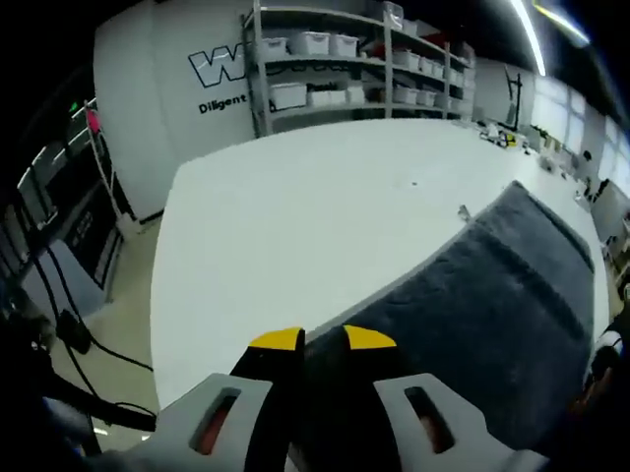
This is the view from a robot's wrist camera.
Input: For this image, is the camera closer to the big white table @ <295, 216> or not, when compared with the surface at <165, 157>?
Output: yes
Input: What's the distance to the surface at <366, 72> from the camera position (inches)?
Output: 89.5 in
Input: Depth estimate for the surface at <297, 186>, please. Answer in inches.
Output: 14.9 in
Input: What's the distance to the surface at <195, 194> from the camera position (inches)?
Output: 16.0 in
